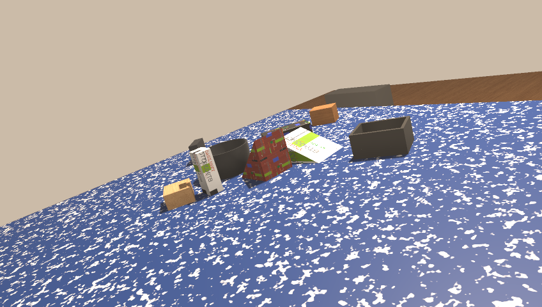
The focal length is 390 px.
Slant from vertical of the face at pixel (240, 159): 9 degrees
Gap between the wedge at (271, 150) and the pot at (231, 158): 2.5 cm
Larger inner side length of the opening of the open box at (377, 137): 8.9 cm
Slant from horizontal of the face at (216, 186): 90 degrees
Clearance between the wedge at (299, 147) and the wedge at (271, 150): 1.5 cm
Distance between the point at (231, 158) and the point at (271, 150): 10.8 cm
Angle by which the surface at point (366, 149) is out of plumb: 0 degrees
